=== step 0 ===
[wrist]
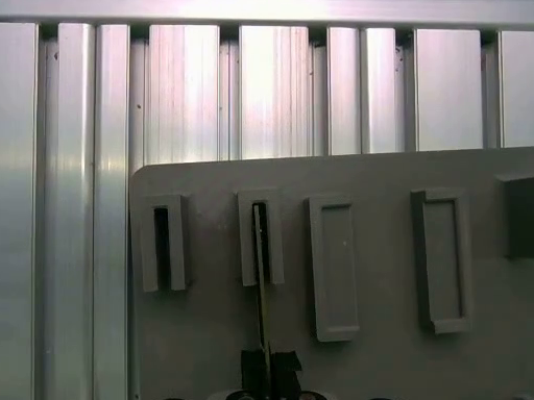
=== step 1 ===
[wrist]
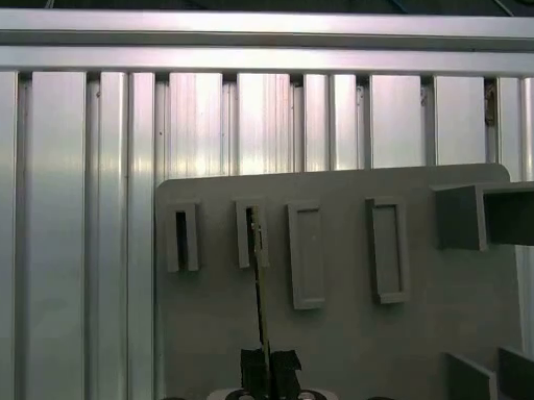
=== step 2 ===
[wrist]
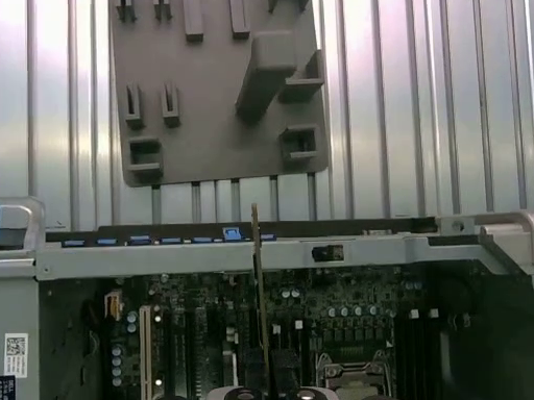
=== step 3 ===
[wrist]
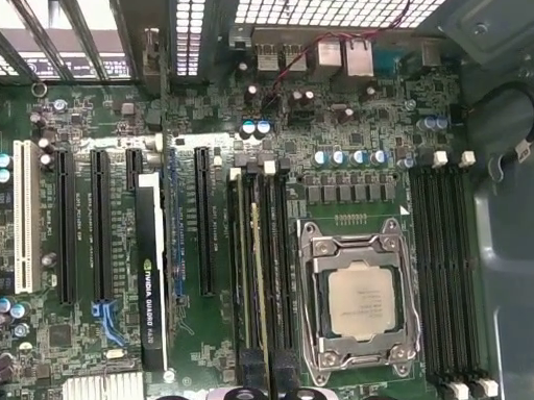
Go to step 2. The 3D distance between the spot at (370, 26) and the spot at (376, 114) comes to 9.8 cm.
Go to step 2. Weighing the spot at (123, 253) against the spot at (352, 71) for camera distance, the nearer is the spot at (123, 253).
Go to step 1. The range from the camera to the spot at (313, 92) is 25.0 cm.
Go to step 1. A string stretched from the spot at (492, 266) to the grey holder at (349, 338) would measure 9.5 cm.
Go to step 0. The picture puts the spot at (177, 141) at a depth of 18.0 cm.
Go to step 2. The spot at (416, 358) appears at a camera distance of 41.3 cm.
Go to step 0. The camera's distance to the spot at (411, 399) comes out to 17.5 cm.
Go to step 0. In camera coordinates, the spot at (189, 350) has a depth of 16.8 cm.
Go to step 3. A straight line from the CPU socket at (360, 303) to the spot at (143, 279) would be 14.3 cm long.
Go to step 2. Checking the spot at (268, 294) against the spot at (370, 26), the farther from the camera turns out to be the spot at (370, 26).
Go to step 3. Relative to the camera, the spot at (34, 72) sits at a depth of 22.9 cm.
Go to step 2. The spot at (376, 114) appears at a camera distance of 45.0 cm.
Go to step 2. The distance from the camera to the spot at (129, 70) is 40.5 cm.
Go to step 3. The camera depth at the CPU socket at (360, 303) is 26.1 cm.
